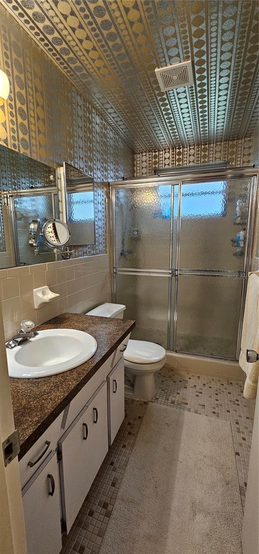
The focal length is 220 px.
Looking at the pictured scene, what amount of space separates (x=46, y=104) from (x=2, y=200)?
77 centimetres

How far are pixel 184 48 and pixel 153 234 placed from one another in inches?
56.0

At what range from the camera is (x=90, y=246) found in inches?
81.4

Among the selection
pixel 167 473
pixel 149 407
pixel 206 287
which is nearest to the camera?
pixel 167 473

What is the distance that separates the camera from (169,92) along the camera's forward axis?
1.75m

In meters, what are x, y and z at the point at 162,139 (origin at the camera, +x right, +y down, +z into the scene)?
(0.38, -1.57, 2.54)

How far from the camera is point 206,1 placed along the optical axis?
1.12 metres

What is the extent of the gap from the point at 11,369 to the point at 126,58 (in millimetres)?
1925

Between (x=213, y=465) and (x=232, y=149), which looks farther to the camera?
(x=232, y=149)

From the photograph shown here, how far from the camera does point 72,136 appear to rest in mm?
1687

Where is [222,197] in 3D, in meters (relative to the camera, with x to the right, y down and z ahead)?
(0.89, -0.76, 2.14)

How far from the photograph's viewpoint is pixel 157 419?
1.74 meters

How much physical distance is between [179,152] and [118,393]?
277 cm

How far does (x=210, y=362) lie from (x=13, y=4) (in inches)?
116

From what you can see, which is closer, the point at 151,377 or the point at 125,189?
the point at 151,377

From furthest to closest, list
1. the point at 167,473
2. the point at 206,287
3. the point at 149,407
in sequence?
the point at 206,287, the point at 149,407, the point at 167,473

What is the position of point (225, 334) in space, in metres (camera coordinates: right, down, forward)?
(1.01, 0.60, 2.33)

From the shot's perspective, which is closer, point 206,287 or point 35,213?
point 35,213

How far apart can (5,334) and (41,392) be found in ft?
1.71

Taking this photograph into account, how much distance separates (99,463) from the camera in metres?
1.20

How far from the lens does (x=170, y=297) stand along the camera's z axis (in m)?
2.45

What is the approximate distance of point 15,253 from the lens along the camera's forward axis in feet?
4.02

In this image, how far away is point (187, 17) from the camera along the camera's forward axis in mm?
1191
